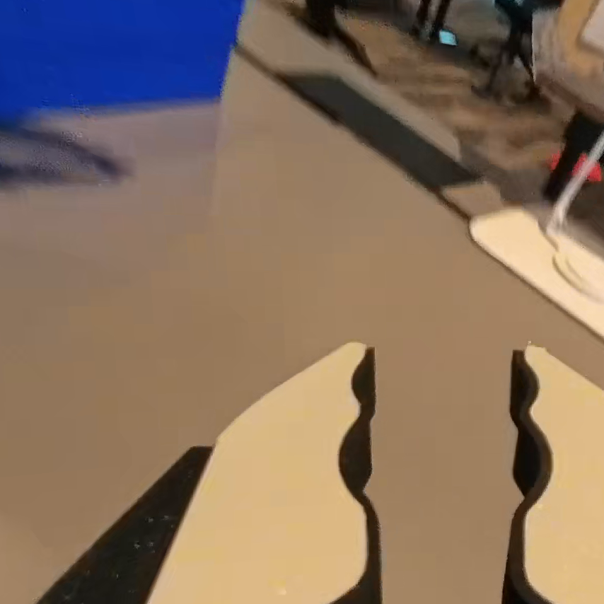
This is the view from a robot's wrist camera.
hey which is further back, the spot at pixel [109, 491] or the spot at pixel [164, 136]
the spot at pixel [164, 136]

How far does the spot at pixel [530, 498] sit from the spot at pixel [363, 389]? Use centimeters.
4.7 centimeters

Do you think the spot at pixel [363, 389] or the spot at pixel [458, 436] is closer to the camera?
the spot at pixel [363, 389]

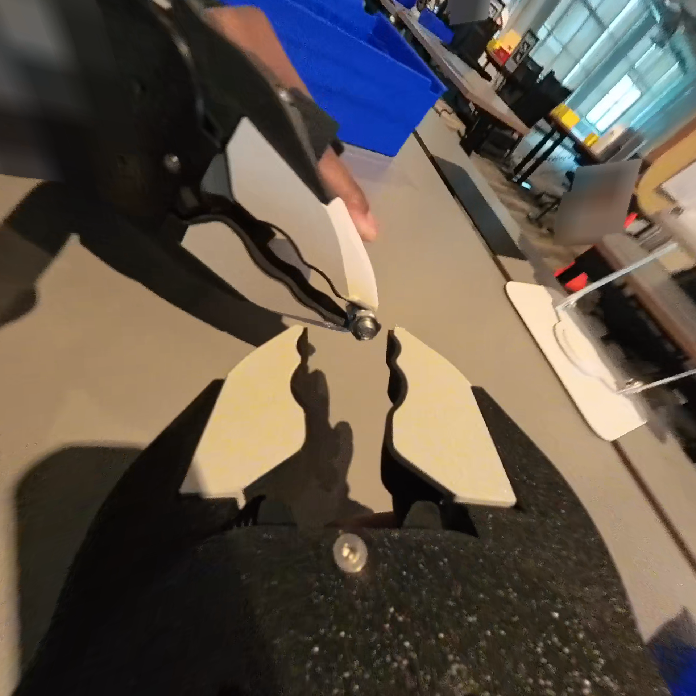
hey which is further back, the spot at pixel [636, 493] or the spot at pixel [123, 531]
the spot at pixel [636, 493]

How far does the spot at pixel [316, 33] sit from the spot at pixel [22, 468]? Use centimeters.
40.0 centimeters

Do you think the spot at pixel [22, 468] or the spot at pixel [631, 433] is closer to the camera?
the spot at pixel [22, 468]

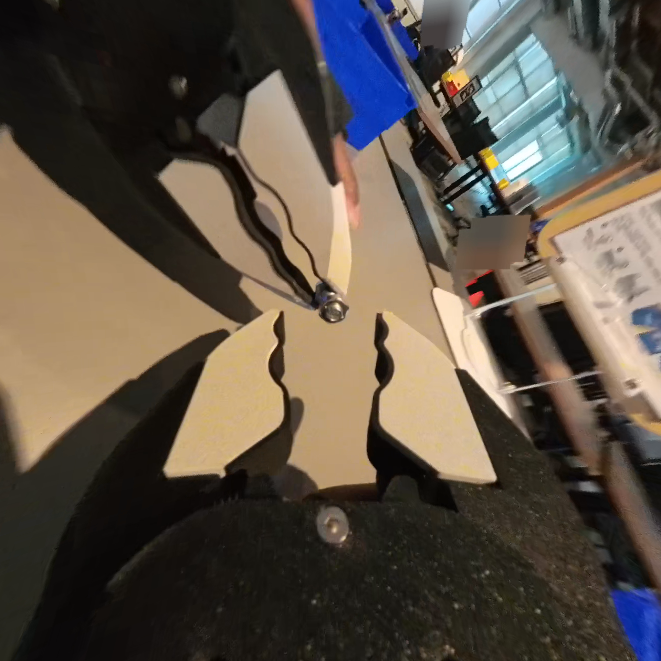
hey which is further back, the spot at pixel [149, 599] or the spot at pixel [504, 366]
the spot at pixel [504, 366]

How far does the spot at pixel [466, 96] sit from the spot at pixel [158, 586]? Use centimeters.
441.7 centimeters

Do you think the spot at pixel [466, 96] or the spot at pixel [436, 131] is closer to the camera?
the spot at pixel [436, 131]

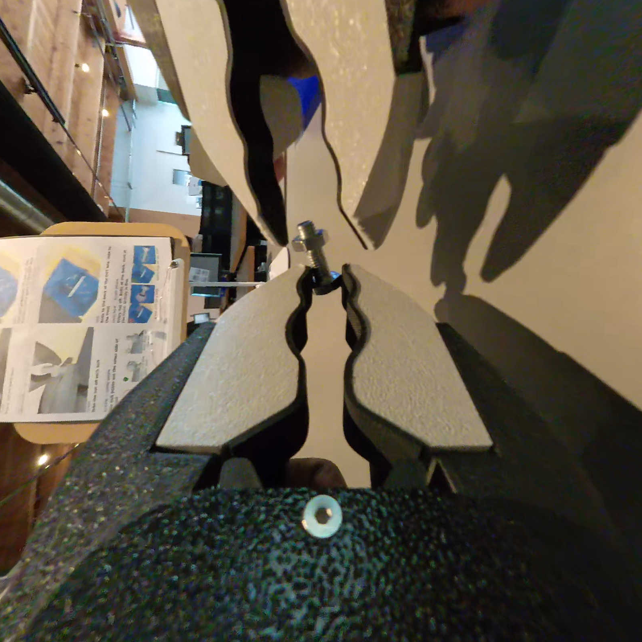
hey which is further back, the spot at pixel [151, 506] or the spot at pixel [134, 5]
the spot at pixel [134, 5]

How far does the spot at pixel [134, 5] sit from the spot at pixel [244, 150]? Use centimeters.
5.6 centimeters

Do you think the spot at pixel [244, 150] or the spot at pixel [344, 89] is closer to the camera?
the spot at pixel [344, 89]

